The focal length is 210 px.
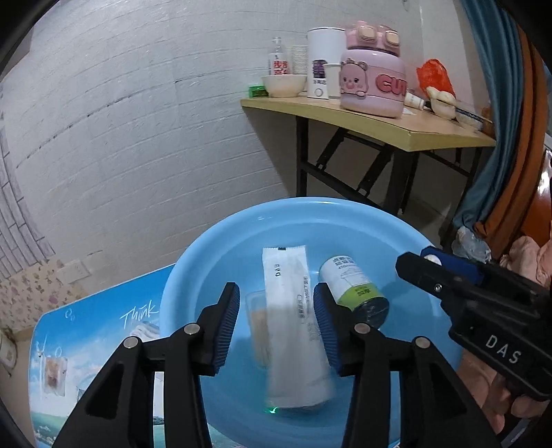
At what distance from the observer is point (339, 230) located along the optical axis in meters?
0.250

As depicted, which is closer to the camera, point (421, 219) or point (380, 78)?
point (380, 78)

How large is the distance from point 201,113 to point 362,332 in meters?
0.697

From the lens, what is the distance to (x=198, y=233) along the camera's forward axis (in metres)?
0.809

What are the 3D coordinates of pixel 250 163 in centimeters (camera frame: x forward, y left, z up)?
(74.7, 9.1, 25.6)

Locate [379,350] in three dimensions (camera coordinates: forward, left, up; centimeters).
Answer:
(6.2, -3.8, -4.3)

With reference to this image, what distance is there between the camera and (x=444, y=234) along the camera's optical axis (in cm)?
106.3

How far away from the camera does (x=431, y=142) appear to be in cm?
20.0

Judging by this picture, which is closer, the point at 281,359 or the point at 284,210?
the point at 281,359

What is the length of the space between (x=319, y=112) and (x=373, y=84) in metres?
0.109

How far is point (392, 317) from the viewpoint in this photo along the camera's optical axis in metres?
0.187

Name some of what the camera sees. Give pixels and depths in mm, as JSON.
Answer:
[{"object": "white sachet", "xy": [293, 310], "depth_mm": 189}, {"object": "blue basin", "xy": [193, 262], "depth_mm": 188}, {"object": "green-banded can", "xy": [355, 289], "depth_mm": 182}]

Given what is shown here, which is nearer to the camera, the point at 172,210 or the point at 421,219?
the point at 172,210

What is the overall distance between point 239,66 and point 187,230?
0.626 m

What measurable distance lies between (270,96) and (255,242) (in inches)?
19.72

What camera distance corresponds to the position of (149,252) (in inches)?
29.33

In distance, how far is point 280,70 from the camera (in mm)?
527

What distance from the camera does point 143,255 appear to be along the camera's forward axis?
737mm
